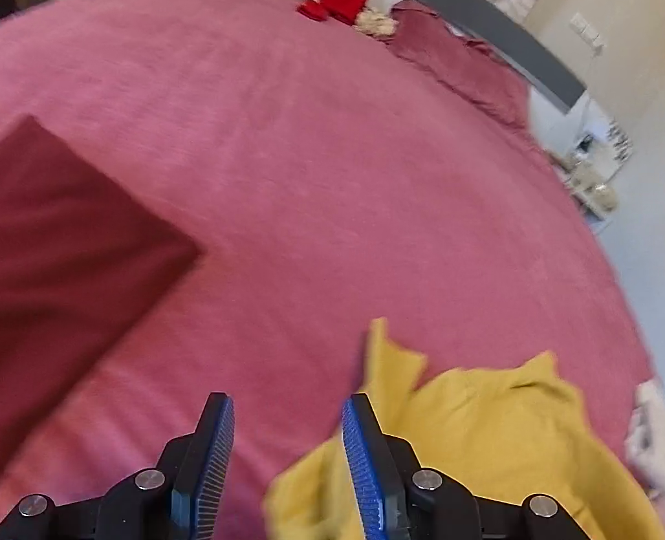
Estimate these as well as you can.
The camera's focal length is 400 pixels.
the grey headboard at (480, 1)–the point at (98, 26) distance: 160.8 cm
the grey headboard at (480, 1) camera distance: 141.8 cm
depth of the point at (163, 487): 6.7 cm
nearer item, the point at (470, 167) vs the point at (98, 26): the point at (98, 26)
camera range to the point at (162, 528): 5.9 cm
Euclidean distance the point at (163, 487) to the point at (99, 534): 1.8 cm
